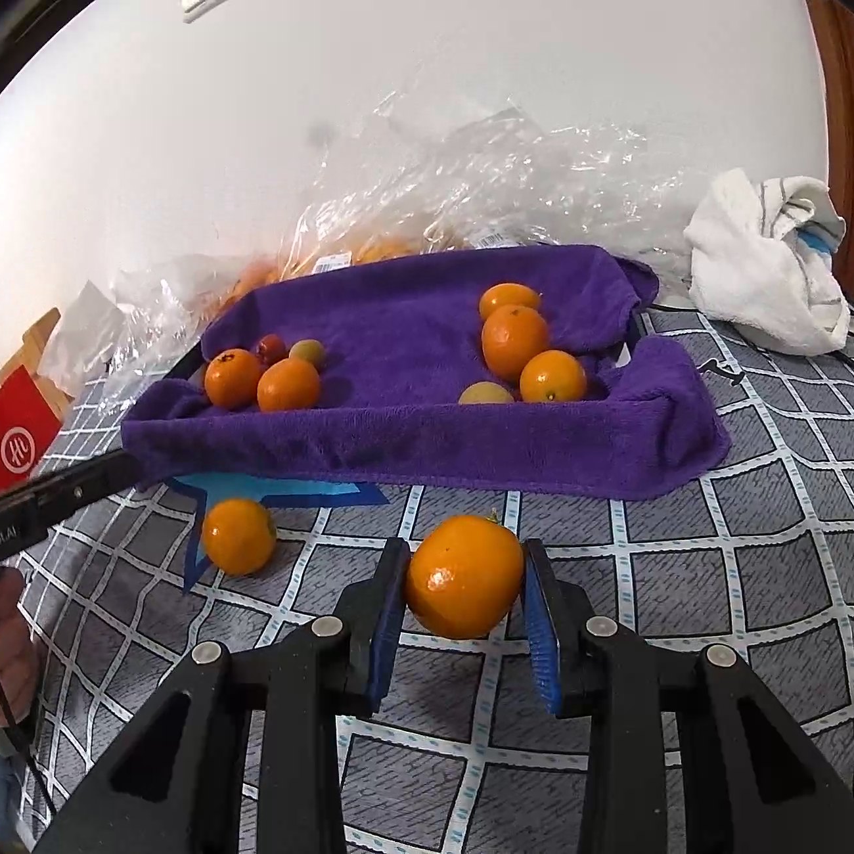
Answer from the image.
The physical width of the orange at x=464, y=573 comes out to 29 millimetres.
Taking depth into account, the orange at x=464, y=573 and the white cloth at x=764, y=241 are 271 millimetres apart.
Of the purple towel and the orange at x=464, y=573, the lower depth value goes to the orange.
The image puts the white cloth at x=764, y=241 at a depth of 183 millimetres.
